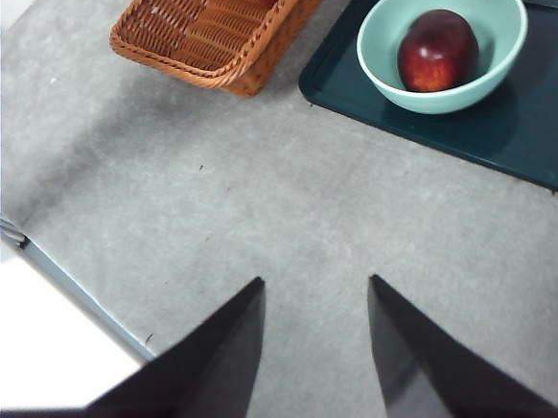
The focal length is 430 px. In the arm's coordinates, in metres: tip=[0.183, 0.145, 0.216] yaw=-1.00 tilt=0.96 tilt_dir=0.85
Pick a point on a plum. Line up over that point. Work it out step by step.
Plum: pixel (438, 51)
Where the gripper would land: (425, 377)
Offset right in the image ≈ 0.047 m
Offset up in the image ≈ 0.208 m
Image right, in the arm's axes = (cos(yaw), sin(yaw)) = (cos(-1.00), sin(-1.00)) = (0.540, -0.841)
Image up, in the arm's axes = (-sin(yaw), cos(yaw)) = (0.841, 0.540)
Move = offset right × image right + offset up × image up = 0.047 × (0.540, -0.841) + 0.208 × (0.841, 0.540) = (0.200, 0.073) m
Goal = tip + move = (0.183, 0.145) + (0.200, 0.073) = (0.383, 0.218) m
Length of the move = √(0.200² + 0.073²) = 0.213 m
Lined up to begin with (within 0.02 m)? 0.213 ≥ 0.02, so no
